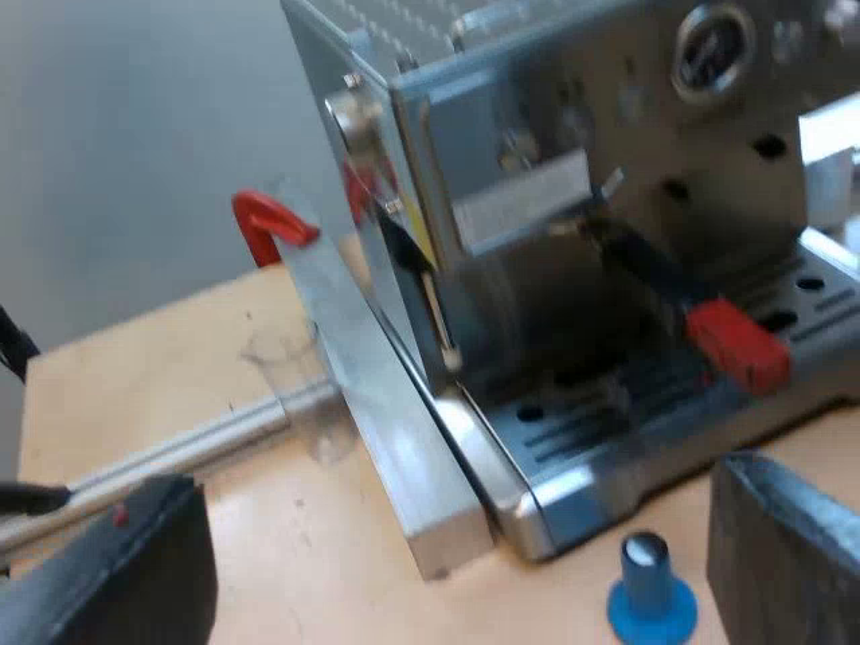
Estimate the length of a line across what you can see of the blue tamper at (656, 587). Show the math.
Real size: about 4.4 cm
Edges: (612, 587), (690, 587)
Size in the image = 690 - 612 = 78 px
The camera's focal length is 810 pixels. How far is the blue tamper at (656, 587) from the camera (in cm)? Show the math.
Depth = focal length * real size / size in the image = 810 * 4.4 / 78 = 45.7 cm
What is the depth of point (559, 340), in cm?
59.3
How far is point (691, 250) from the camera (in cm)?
59.8
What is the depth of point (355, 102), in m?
0.41
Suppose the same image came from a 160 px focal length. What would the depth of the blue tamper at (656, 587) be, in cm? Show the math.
Depth = focal length * real size / size in the image = 160 * 4.4 / 78 = 9.0 cm
